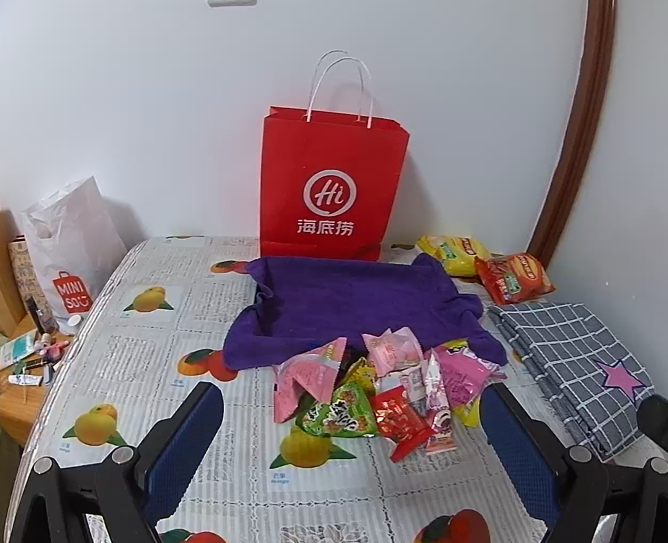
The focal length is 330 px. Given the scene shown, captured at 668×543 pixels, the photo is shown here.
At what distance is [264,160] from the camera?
47.9 cm

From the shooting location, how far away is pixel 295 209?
1.756 feet

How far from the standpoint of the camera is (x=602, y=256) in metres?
0.562

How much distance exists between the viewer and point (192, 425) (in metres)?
0.082

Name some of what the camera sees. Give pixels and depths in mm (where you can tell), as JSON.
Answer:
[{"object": "purple towel", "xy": [352, 301], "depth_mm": 522}, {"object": "red chip bag", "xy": [513, 275], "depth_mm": 579}, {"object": "yellow chip bag", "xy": [451, 256], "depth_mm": 621}, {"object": "cluttered wooden stand", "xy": [22, 372]}, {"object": "white Miniso bag", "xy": [68, 256]}, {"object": "pink star", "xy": [621, 379], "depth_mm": 365}]

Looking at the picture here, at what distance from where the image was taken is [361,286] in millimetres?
559

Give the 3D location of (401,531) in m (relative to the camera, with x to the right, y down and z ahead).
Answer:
(0.059, 0.237, 0.223)

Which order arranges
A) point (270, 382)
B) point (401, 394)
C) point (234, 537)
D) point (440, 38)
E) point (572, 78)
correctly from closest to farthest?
1. point (234, 537)
2. point (401, 394)
3. point (270, 382)
4. point (440, 38)
5. point (572, 78)

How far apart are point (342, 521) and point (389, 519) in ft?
0.145

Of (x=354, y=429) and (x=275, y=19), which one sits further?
(x=275, y=19)

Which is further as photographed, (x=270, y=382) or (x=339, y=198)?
(x=339, y=198)

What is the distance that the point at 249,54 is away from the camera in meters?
0.479

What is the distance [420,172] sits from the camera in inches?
25.54

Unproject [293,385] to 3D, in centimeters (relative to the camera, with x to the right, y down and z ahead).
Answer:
(-4.2, 11.6, 31.8)

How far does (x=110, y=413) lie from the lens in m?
0.285

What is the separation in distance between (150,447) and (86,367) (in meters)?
0.396

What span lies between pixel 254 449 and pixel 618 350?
2.121ft

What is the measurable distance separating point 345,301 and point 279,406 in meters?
0.230
